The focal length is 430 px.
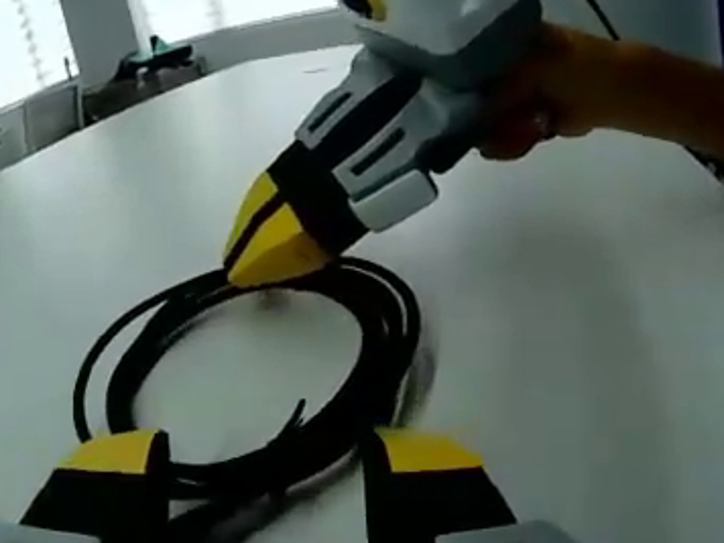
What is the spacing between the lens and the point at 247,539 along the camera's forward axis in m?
0.113

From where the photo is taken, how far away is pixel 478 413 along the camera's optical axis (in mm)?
148

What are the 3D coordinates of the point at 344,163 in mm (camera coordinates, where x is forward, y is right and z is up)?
(176, -7, 45)

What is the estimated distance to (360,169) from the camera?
0.173 meters

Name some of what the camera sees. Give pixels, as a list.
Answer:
- white table (651,328)
- coiled black cable (265,379)

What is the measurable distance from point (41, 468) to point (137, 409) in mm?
52

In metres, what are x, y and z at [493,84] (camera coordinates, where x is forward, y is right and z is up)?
(0.162, 0.058, 0.075)

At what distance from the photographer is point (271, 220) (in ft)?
0.601

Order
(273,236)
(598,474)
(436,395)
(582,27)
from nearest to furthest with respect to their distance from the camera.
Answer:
(598,474)
(436,395)
(273,236)
(582,27)

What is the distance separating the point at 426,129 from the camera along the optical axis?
162 mm

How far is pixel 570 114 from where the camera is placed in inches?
7.11

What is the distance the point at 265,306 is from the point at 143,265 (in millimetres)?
110

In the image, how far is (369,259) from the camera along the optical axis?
0.792 feet

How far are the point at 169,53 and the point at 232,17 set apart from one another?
0.457m

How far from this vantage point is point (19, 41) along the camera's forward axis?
2396mm

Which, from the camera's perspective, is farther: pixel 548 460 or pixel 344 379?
pixel 344 379

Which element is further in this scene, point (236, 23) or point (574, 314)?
point (236, 23)

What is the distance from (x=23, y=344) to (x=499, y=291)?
268 mm
